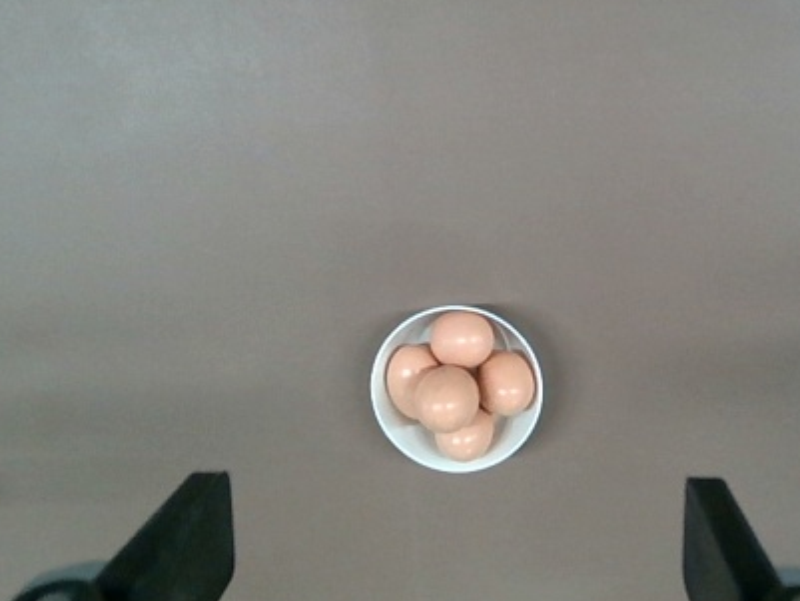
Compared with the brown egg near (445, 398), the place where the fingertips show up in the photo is lower.
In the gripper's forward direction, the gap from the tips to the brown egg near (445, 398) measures 34 cm.
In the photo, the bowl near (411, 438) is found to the left of the gripper.
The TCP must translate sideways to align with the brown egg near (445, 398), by 3 cm to the left.
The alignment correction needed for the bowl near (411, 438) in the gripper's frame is 6 cm to the left and 14 cm down.
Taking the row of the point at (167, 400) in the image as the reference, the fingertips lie below it.
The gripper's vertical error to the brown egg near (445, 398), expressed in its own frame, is 10 cm down.
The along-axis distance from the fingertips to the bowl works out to 36 cm.
